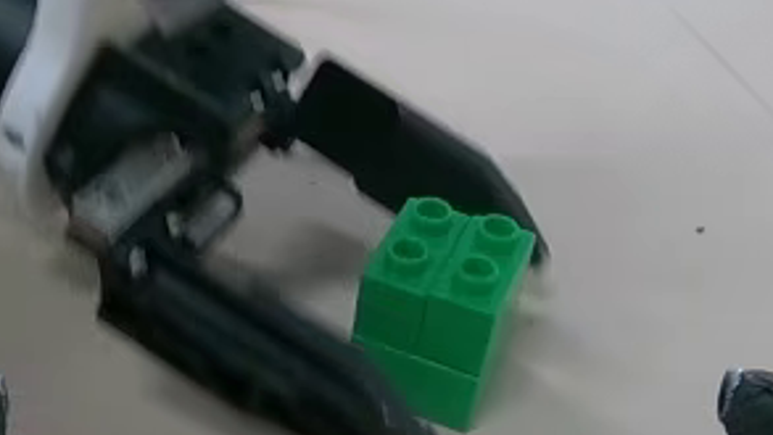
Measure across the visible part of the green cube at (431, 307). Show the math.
Real size: about 3.2 cm
Endpoints: (358, 284), (504, 331)
Apparent size = sqrt((504 - 358)^2 + (331 - 284)^2) = 153 px
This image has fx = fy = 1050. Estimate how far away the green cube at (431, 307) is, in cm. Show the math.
Depth = focal length * real size / apparent size = 1050 * 3.2 / 153 = 22.0 cm
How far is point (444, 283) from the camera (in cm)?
22.0
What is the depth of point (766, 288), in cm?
27.0
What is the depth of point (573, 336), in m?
0.254
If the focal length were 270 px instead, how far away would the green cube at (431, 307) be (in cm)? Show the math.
Depth = focal length * real size / apparent size = 270 * 3.2 / 153 = 5.6 cm
